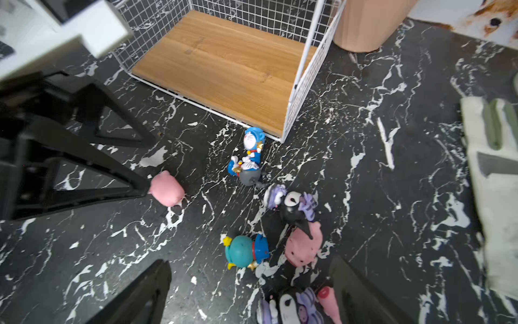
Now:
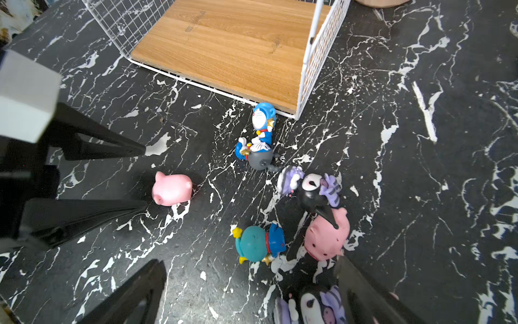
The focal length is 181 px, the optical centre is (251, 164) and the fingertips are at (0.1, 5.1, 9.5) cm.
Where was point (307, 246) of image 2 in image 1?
[287, 254]
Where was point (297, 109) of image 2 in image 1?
[282, 134]
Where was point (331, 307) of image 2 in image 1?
[305, 305]
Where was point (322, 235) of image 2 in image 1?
[300, 245]
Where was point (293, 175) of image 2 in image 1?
[278, 192]
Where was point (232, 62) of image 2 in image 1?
[227, 87]
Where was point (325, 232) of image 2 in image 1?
[302, 242]
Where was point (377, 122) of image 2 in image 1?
[348, 149]
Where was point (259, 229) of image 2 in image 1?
[246, 239]
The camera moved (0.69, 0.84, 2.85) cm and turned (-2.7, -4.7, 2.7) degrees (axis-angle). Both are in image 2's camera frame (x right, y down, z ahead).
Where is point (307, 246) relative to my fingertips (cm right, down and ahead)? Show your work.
Match in image 1: (287, 254)
Lens distortion: small
With the camera's turn undone = (287, 254) rotated by (2.7, 4.7, -2.7) degrees = (306, 243)
Parallax in y = 243 − 246 = -3 px, too small to triangulate
Estimated depth ≈ 16.7 cm
Right of the camera ≈ 5.2 cm
Down from the camera ≈ 7.1 cm
From the fingertips = (right, down, depth) − fingertips = (5.2, 7.1, 16.7) − (0.1, 5.1, 9.5) = (5.1, 2.0, 7.2) cm
Between the fingers? no
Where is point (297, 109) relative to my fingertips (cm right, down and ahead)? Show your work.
Match in image 1: (282, 134)
Lens distortion: small, but non-square pixels can throw off triangulation
Estimated depth ≈ 21.1 cm
Right of the camera ≈ 5.3 cm
Down from the camera ≈ -5.9 cm
From the fingertips = (right, down, depth) − fingertips = (5.3, -5.9, 21.1) − (0.1, 5.1, 9.5) = (5.2, -11.0, 11.6) cm
Between the fingers? no
